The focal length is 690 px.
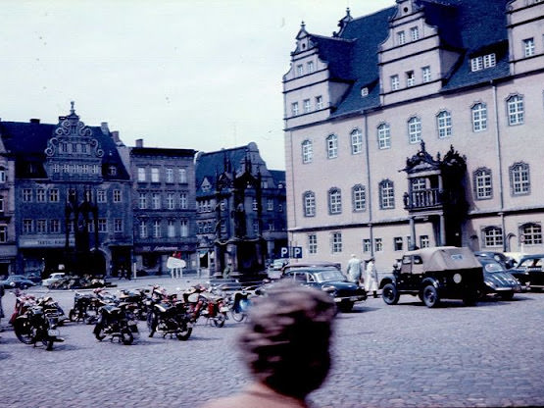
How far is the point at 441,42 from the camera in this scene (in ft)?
145

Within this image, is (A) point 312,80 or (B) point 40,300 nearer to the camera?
(B) point 40,300

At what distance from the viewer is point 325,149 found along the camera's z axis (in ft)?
169

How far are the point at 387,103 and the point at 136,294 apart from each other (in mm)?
29468

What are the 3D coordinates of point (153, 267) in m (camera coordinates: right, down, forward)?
(-13.03, 6.94, 75.45)

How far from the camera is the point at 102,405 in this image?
29.8 ft

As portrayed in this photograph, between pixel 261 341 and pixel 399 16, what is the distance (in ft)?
153

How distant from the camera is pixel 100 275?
61.9 meters

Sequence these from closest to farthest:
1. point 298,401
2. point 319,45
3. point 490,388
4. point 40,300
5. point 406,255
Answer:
point 298,401 → point 490,388 → point 40,300 → point 406,255 → point 319,45

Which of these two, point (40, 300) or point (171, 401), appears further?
point (40, 300)

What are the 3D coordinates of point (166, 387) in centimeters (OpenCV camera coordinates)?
(-157, 272, 1017)

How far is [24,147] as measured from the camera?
68.8 metres

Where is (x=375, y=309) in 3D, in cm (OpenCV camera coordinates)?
(357, 363, 2378)

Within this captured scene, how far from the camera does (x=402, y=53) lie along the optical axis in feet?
151

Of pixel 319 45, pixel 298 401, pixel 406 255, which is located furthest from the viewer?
pixel 319 45

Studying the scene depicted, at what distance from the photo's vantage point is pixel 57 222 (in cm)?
6879

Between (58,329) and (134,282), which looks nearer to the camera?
(58,329)

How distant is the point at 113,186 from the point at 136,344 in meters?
58.4

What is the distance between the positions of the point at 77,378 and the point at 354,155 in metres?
39.7

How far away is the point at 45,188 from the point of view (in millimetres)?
68577

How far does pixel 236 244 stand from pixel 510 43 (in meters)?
20.6

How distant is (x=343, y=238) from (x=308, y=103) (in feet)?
35.2

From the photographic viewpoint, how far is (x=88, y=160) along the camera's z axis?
235ft
